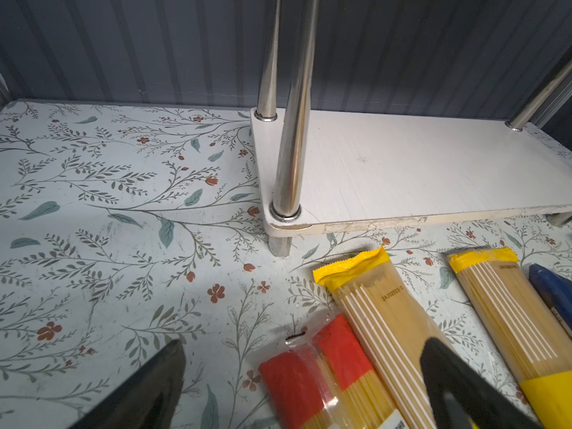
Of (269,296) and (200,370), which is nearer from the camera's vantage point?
(200,370)

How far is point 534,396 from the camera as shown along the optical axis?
19.8 cm

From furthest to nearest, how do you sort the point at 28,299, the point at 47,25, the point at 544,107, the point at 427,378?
the point at 544,107 → the point at 47,25 → the point at 28,299 → the point at 427,378

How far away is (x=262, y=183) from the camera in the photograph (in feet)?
0.81

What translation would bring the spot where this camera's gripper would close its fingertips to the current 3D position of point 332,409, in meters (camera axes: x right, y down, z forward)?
(0.027, 0.075, 0.071)

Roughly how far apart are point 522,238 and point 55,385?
54.4 cm

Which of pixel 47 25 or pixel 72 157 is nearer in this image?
pixel 72 157

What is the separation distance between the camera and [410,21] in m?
0.43

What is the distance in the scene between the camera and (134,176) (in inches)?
12.77

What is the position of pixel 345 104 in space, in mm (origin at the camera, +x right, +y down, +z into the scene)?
(137, -233, 535)

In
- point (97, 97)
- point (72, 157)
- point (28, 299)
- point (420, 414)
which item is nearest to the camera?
point (420, 414)

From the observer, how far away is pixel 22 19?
0.36 meters

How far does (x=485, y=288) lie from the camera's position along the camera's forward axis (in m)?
0.25

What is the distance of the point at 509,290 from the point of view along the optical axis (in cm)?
24.5

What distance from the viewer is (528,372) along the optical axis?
0.20 m

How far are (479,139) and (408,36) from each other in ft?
0.78

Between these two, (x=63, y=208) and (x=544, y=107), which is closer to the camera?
(x=63, y=208)

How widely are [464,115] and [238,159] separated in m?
0.62

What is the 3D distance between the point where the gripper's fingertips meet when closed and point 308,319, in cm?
14.7

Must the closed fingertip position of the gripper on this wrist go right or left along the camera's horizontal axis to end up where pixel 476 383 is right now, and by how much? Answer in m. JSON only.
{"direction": "right", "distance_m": 0.050}

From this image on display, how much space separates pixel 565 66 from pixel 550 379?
1.373 feet

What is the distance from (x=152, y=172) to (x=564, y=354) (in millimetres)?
484

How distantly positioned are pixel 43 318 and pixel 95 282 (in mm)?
40

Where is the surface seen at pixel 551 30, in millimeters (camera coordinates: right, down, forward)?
(580, -376, 481)

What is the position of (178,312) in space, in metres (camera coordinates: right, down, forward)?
(-0.096, 0.083, 0.227)

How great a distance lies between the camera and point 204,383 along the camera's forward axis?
0.643 ft

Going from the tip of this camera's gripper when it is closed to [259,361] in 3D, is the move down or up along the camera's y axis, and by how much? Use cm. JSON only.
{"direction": "down", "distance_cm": 6.6}
